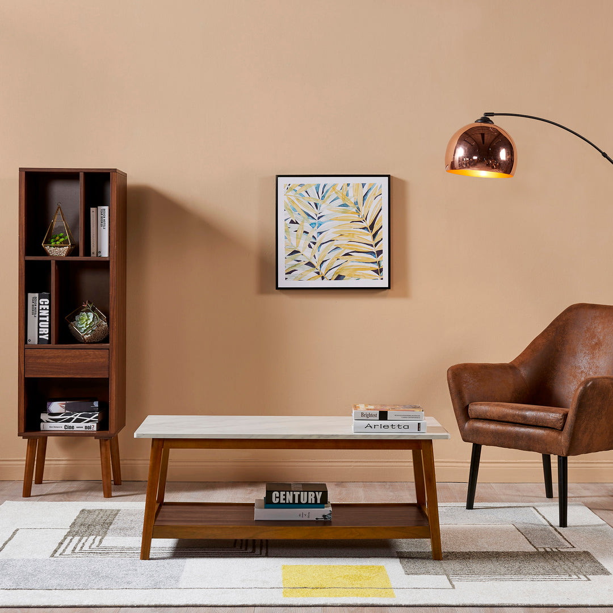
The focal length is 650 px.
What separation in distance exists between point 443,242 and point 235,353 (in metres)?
1.32

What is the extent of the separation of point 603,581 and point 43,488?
2.68m

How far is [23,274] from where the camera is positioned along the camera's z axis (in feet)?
10.7

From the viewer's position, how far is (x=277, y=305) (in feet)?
11.9

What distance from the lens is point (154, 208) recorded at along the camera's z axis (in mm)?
3586

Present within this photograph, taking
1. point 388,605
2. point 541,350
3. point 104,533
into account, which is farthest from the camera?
point 541,350

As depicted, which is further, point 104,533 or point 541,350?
point 541,350

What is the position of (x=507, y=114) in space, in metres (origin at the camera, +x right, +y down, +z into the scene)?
(0.93, -0.88, 2.99)

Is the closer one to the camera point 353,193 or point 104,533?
point 104,533

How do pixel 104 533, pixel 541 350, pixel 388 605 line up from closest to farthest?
pixel 388 605, pixel 104 533, pixel 541 350

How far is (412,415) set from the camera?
2.40 meters

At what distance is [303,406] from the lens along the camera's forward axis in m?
3.62

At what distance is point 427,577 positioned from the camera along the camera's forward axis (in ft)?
7.44

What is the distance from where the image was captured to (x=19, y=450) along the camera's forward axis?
3.58 m

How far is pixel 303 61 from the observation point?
360 centimetres

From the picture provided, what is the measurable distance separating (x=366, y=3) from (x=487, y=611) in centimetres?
308

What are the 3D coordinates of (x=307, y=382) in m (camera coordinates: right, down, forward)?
(0.00, 0.42, 3.62)

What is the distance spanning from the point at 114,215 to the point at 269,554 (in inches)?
71.3

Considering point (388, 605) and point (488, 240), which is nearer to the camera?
point (388, 605)

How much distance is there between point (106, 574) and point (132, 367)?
4.85 feet

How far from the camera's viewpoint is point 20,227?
3.24 meters

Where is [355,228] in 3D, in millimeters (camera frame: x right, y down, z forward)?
(270, -434, 3600)

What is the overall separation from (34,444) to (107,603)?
4.87 ft
